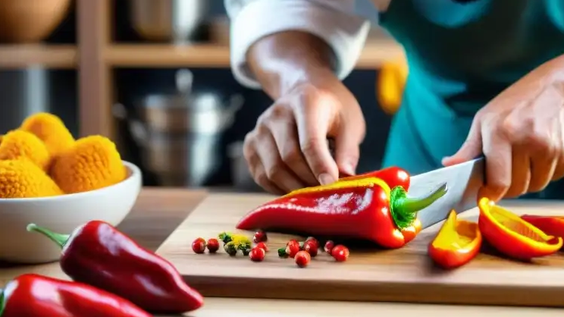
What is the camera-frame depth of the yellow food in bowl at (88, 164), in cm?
105.5
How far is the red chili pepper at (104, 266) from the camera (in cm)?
90.3
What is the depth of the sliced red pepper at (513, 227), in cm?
104.3
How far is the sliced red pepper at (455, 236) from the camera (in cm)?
102.5
